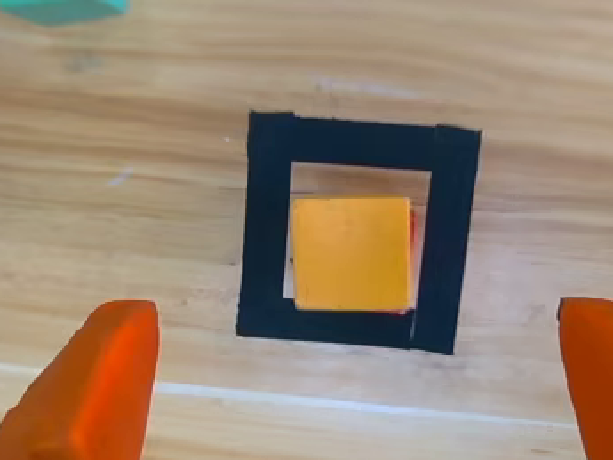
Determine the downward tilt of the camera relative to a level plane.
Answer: 81°
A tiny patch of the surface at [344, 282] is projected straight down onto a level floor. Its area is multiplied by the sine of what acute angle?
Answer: 88°
